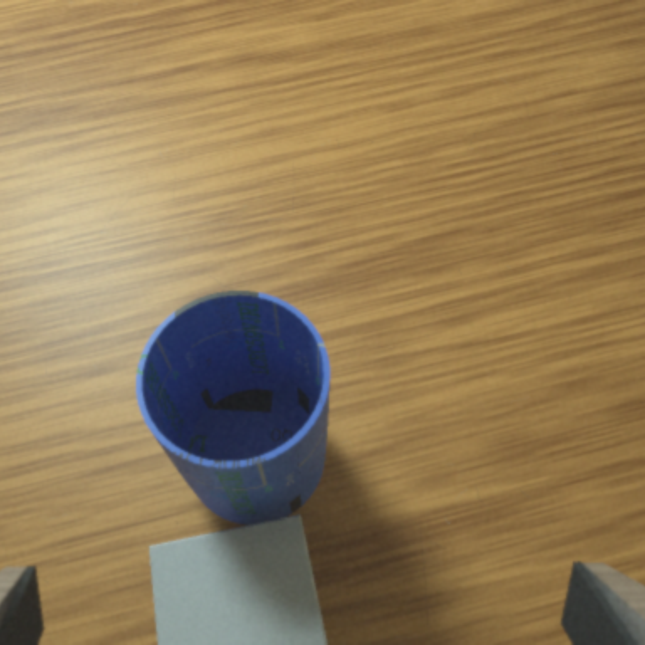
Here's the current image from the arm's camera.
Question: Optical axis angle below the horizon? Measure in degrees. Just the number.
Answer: 60

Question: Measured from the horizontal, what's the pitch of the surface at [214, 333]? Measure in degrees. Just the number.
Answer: 90

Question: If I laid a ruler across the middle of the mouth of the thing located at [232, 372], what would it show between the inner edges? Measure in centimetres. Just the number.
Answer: 5.5

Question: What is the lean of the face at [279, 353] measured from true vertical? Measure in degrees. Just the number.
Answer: 1

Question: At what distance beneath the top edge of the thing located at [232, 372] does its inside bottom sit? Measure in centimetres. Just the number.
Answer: 7.2

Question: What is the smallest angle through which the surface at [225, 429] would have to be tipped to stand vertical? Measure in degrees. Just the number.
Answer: 90

